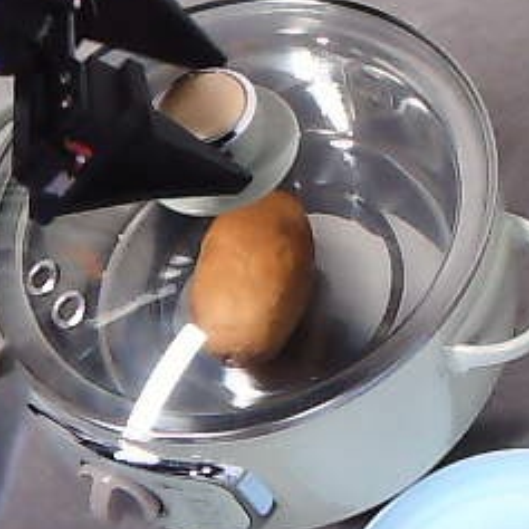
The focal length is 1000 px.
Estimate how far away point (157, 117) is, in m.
0.369
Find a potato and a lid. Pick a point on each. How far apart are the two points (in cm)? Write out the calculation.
Potato: at (255, 271), depth ≈ 46.4 cm
Lid: at (393, 168), depth ≈ 53.2 cm
Offset across the image ≈ 8.1 cm
Depth offset = 53.2 - 46.4 = 6.8 cm
Total distance = √(offset across the image² + depth offset²) = √(8.1² + 6.8²) = 10.6 cm
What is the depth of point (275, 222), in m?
0.480
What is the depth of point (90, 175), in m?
0.361
